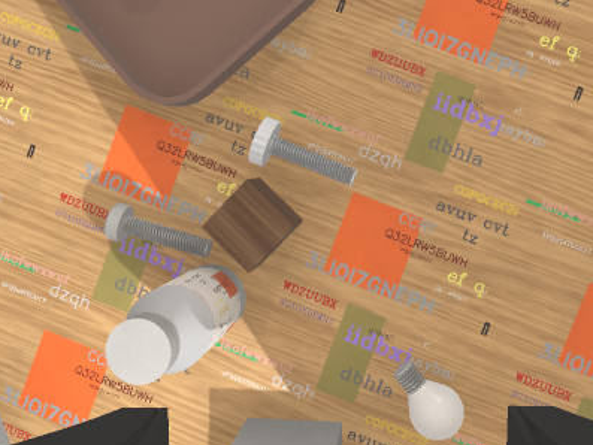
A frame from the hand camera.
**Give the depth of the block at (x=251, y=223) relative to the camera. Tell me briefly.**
0.400 m.

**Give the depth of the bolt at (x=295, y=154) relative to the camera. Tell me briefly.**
0.411 m.

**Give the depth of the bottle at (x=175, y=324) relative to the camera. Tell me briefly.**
0.340 m.

